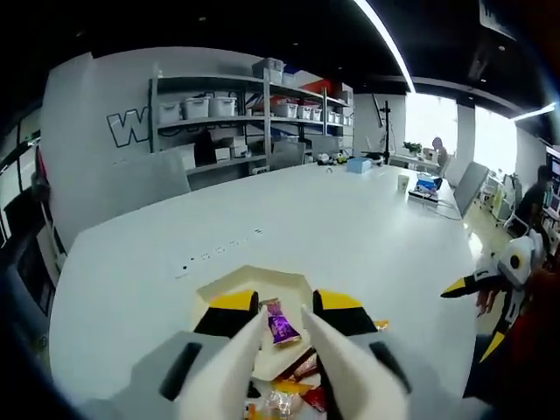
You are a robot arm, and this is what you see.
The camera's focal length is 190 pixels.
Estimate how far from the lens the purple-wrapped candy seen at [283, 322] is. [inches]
It's 9.1 in away.

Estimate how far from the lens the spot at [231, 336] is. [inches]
It's 2.5 in away.

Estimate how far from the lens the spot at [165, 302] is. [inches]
It's 10.6 in away.

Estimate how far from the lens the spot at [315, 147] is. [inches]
It's 104.7 in away.

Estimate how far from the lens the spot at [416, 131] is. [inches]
It's 155.2 in away.

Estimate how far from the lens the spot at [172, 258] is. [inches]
It's 15.5 in away.

